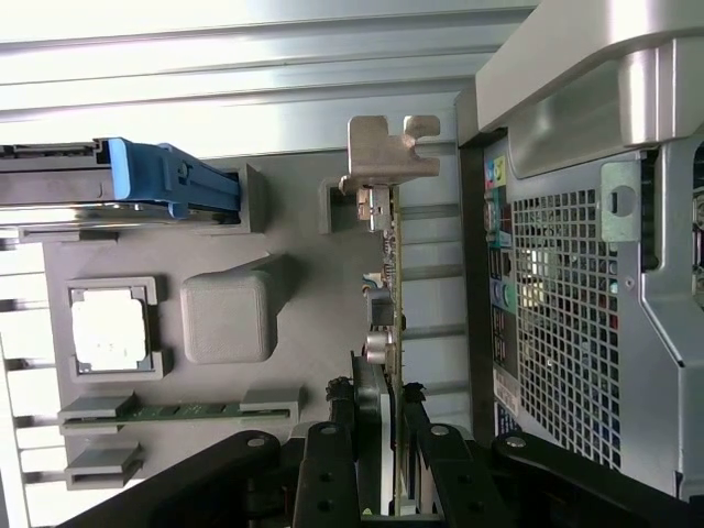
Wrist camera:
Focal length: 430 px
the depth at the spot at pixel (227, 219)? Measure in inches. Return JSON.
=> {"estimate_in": 9.3}
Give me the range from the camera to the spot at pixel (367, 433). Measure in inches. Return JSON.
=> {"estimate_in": 5.0}
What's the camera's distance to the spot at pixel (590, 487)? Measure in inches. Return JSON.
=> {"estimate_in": 3.2}
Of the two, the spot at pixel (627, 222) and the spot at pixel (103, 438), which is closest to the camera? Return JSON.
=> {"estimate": "spot at pixel (627, 222)"}
